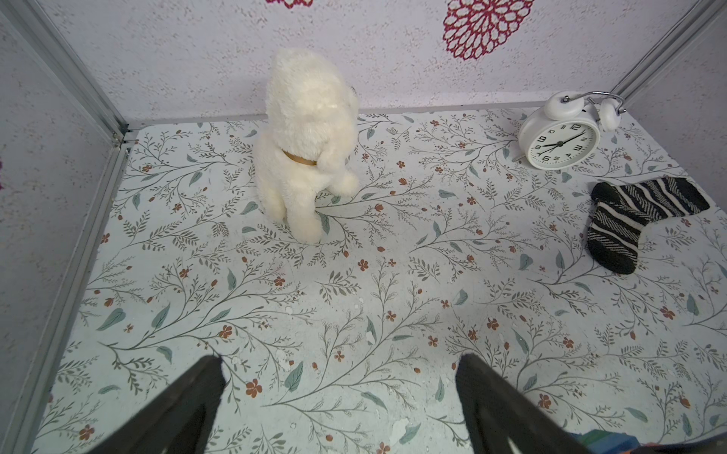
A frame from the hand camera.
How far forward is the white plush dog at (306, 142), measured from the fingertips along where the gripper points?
8.8in along the approach axis.
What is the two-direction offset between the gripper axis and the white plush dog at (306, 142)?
1.7in to the left and 1.5in up in the gripper frame.
